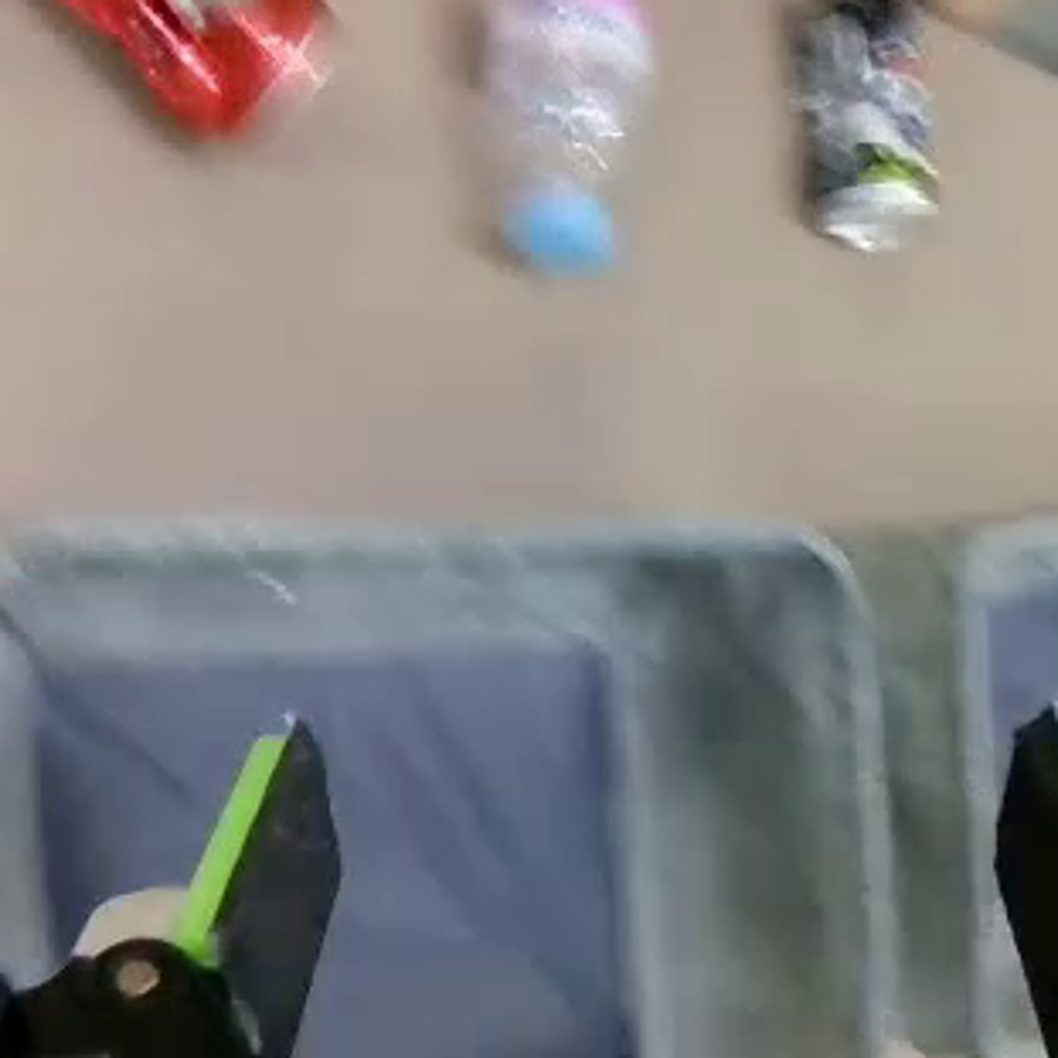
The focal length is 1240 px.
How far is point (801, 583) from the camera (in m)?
0.397
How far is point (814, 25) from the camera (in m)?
0.554
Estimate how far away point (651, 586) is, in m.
0.431
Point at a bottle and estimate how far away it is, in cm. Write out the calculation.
Pixel: (566, 25)
Edge pixels: (488, 45), (651, 45)
Size in pixels = 651 - 488 = 163 px
Real size ≈ 5.7 cm
Depth = focal length × real size / size in pixels = 1240 × 5.7 / 163 = 43.4 cm
